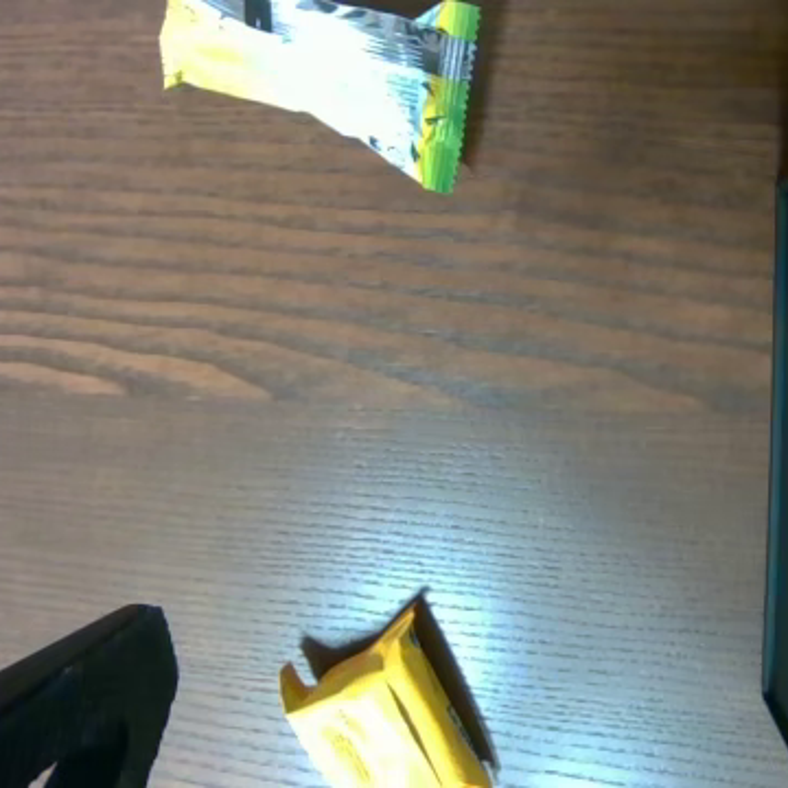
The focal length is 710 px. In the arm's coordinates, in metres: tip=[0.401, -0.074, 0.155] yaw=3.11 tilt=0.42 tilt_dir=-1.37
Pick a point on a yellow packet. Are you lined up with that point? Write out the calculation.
Yellow packet: pixel (373, 721)
Where the gripper would land: (538, 467)
Error right in the picture ≈ -0.054 m
Error up in the picture ≈ -0.086 m
Picture right, in the arm's axes = (cos(yaw), sin(yaw)) = (cos(3.11), sin(3.11)) = (-1.000, 0.032)
Picture up, in the arm's axes = (-sin(yaw), cos(yaw)) = (-0.032, -1.000)
Move = error right · picture right + error up · picture up = -0.054 · (-1.000, 0.032) + (-0.086) · (-0.032, -1.000) = (0.057, 0.084) m
New position = tip + move = (0.401, -0.074) + (0.057, 0.084) = (0.458, 0.010) m
Distance to move = √(0.057² + 0.084²) = 0.102 m
Lined up (within 0.02 m)? 0.102 ≥ 0.02, so no
